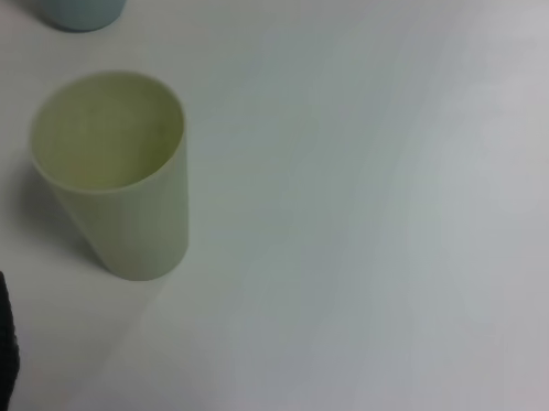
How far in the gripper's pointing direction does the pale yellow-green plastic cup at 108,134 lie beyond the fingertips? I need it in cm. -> 24.6 centimetres
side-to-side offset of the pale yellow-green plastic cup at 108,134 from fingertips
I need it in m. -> left by 0.089 metres
